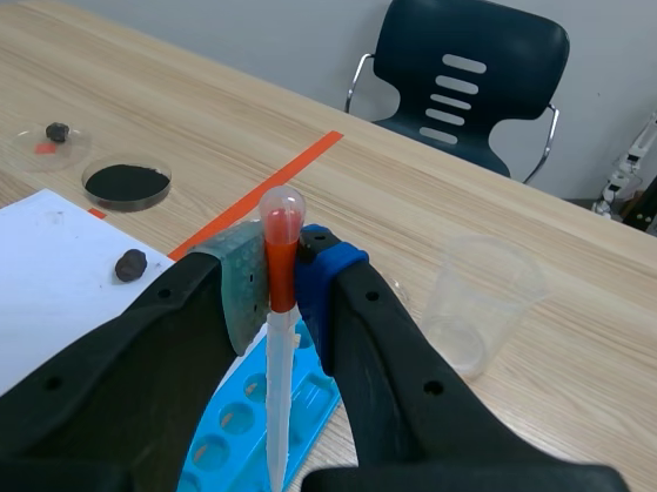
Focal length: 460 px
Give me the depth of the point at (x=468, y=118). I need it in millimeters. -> About 1264 millimeters.
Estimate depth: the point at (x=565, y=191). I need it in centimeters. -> About 194 centimeters.
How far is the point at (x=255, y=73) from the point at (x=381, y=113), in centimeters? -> About 41 centimeters.
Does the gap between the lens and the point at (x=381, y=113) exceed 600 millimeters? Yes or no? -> Yes.
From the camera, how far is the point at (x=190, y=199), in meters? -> About 0.49 meters.
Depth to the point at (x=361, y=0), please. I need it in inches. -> About 49 inches.
